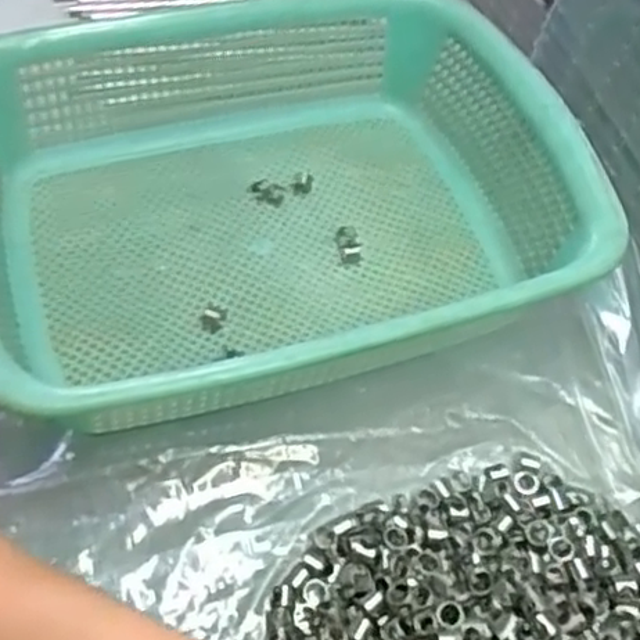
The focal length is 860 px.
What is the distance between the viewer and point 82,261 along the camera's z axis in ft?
1.44

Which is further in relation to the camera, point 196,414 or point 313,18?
point 313,18

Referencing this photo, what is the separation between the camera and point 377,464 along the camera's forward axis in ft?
1.29

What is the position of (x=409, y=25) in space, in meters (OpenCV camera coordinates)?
(0.051, -0.167, 0.475)

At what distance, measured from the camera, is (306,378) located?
0.41 meters

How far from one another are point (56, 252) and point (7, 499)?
13.0 centimetres

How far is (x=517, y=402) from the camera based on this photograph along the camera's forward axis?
16.64 inches

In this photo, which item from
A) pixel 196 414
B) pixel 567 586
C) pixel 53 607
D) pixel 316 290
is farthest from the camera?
pixel 316 290

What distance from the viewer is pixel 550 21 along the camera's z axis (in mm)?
450

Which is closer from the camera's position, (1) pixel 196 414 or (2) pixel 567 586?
(2) pixel 567 586

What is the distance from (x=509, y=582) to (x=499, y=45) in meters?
0.28

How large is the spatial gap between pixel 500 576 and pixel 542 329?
0.13m

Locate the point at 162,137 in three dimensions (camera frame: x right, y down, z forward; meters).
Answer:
(-0.090, -0.105, 0.486)

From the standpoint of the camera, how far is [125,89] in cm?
46.0

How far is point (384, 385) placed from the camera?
41.7 centimetres

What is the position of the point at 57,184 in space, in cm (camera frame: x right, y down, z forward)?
(-14.3, -7.4, 46.4)

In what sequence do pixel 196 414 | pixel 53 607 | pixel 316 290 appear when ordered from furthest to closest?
pixel 316 290 → pixel 196 414 → pixel 53 607

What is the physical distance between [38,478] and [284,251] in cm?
17.0

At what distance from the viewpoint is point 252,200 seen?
472 millimetres

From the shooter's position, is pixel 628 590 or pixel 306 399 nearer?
pixel 628 590

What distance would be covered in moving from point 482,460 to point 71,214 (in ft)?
0.81

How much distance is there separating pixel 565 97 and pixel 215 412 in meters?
0.24

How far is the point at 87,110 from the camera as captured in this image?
0.46 meters
